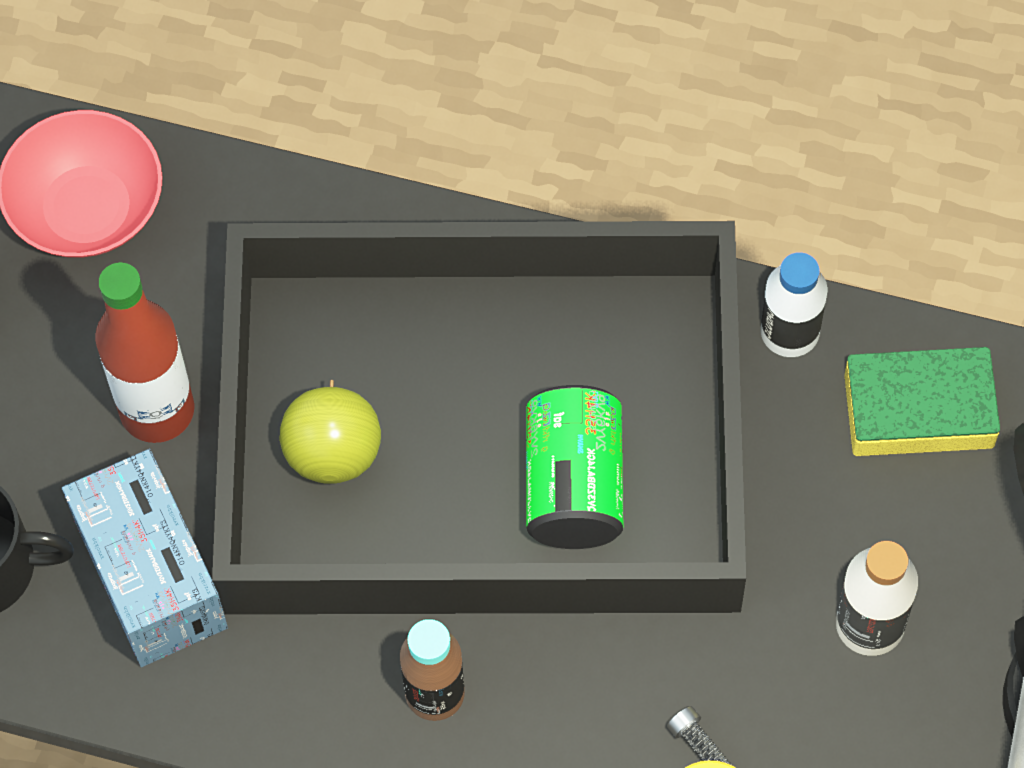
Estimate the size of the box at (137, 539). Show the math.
True span ~ 15.0 cm
Opposite edges: (105, 468), (186, 646)
Span in pixels = sqrt((186 - 105)**2 + (646 - 468)**2) = 196 px
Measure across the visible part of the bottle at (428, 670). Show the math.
True span ~ 4.4 cm
Opposite edges: (402, 673), (462, 667)
Span in pixels = sqrt((462 - 402)**2 + (673 - 667)**2) = 60 px
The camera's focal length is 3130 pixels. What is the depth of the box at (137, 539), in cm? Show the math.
Distance from the camera = focal length * true span / span in pixels = 3130 * 15.0 / 196 = 239.5 cm
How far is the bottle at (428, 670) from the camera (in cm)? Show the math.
Distance from the camera = focal length * true span / span in pixels = 3130 * 4.4 / 60 = 229.5 cm
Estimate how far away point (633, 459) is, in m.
2.458
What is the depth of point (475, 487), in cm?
245.0
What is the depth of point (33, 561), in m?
2.410
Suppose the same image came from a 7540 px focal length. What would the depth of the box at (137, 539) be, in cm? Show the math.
Distance from the camera = focal length * true span / span in pixels = 7540 * 15.0 / 196 = 577.0 cm
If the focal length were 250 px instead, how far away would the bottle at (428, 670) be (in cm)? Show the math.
Distance from the camera = focal length * true span / span in pixels = 250 * 4.4 / 60 = 18.3 cm
